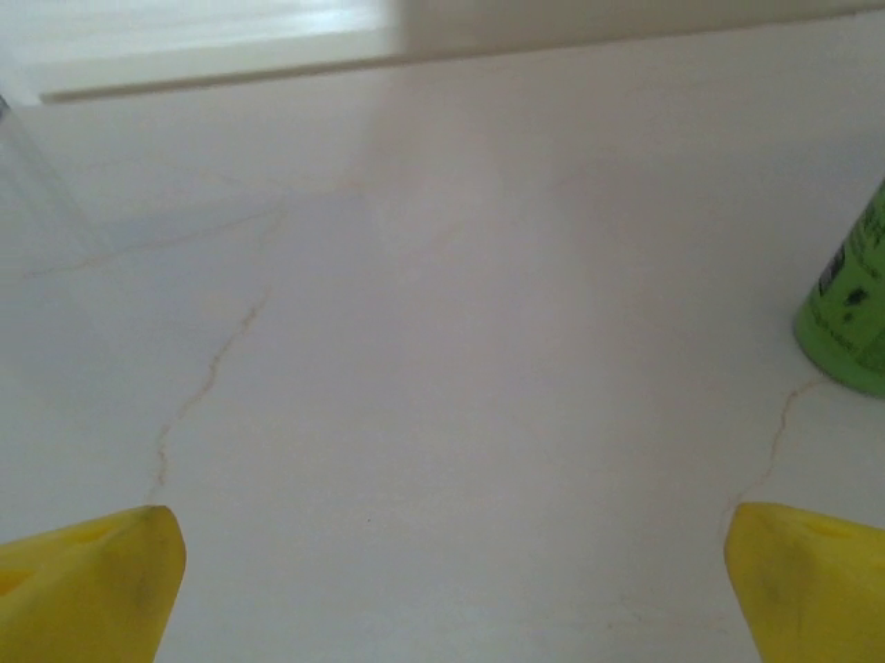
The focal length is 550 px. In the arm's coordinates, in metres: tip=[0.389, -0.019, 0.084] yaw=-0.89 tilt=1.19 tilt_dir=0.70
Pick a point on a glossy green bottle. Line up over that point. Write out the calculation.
Glossy green bottle: at (846, 311)
Where the gripper would land: (466, 636)
Gap right in the picture ≈ 0.126 m
Gap up in the picture ≈ 0.084 m
Picture right, in the arm's axes = (cos(yaw), sin(yaw)) = (cos(-0.89), sin(-0.89)) = (0.629, -0.777)
Picture up, in the arm's axes = (-sin(yaw), cos(yaw)) = (0.777, 0.629)
Move = gap right × picture right + gap up × picture up = 0.126 × (0.629, -0.777) + 0.084 × (0.777, 0.629) = (0.145, -0.045) m
Goal = tip + move = (0.389, -0.019) + (0.145, -0.045) = (0.534, -0.064) m
Distance to move = √(0.145² + (-0.045)²) = 0.152 m
Lined up to begin with (within 0.02 m)? 0.152 ≥ 0.02, so no
